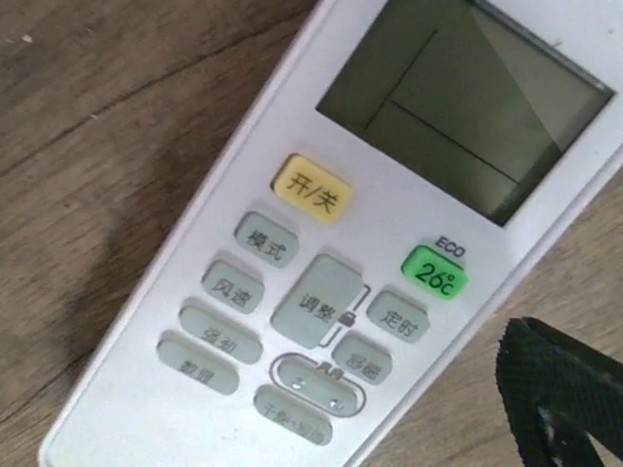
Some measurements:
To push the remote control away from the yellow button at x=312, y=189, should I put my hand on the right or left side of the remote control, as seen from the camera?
Left

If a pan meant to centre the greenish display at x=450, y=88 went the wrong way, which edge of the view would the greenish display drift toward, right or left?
Right

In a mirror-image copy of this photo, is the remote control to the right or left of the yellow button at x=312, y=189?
Left

